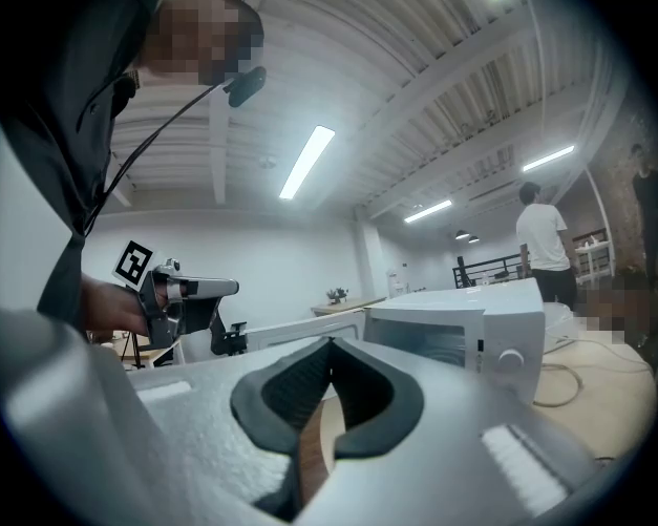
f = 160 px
The distance between the lens and the spot at pixel (432, 163) is 7.3 ft.
Measured from the camera, the microwave located at (464, 321) is 0.7 ft away.
Going straight from the microwave located at (464, 321) to the spot at pixel (432, 163) covers 10.3 ft.
The camera depth at the spot at pixel (366, 208) is 12.2 ft.
Of the spot at pixel (297, 292) and the spot at pixel (335, 227), the one farther from the camera is the spot at pixel (335, 227).
